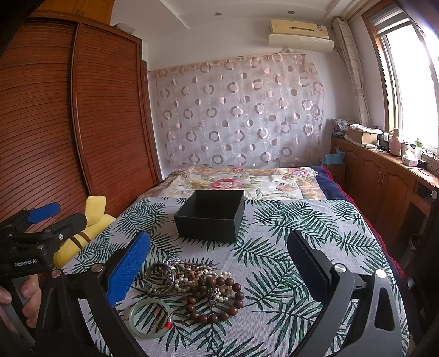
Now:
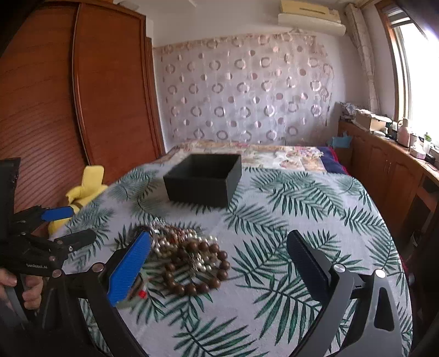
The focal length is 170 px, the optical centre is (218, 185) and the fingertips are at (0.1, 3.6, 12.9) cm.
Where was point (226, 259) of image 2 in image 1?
[240, 290]
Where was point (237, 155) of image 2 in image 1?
[240, 192]
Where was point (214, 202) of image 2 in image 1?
[223, 239]
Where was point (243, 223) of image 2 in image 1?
[251, 256]
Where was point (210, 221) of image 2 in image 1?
[221, 256]
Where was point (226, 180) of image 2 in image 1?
[234, 220]
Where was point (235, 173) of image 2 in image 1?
[240, 210]
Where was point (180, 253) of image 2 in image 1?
[200, 289]
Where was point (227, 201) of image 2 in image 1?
[235, 237]
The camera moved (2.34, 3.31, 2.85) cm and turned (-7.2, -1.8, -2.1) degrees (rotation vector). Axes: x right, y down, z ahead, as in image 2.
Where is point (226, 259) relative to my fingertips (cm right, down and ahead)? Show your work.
Match in image 1: (240, 290)
Lens distortion: too large to triangulate
Depth by eye ~ 20.7 cm
Right of the camera ~ 1.0 cm
Down from the camera ~ 9.7 cm
Offset = (right, down, depth) - fingertips = (1.0, 9.7, 20.7) - (0.1, 3.6, 12.9) = (0.9, 6.1, 7.8) cm
Would the fingertips close on that exact spot? no
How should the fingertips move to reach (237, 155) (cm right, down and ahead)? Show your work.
Match in image 1: (240, 192)
Lens distortion: too large to triangulate
Depth by eye ~ 37.3 cm
Right of the camera = (x - centre x) * depth / focal length = (237 - 218) * 37.3 / 170 = 4.2 cm
Down from the camera = (y - centre y) * depth / focal length = (155 - 185) * 37.3 / 170 = -6.6 cm
Offset = (right, down, depth) - fingertips = (4.2, -6.6, 37.3) - (0.1, 3.6, 12.9) = (4.1, -10.2, 24.4) cm
Would the fingertips close on that exact spot? no
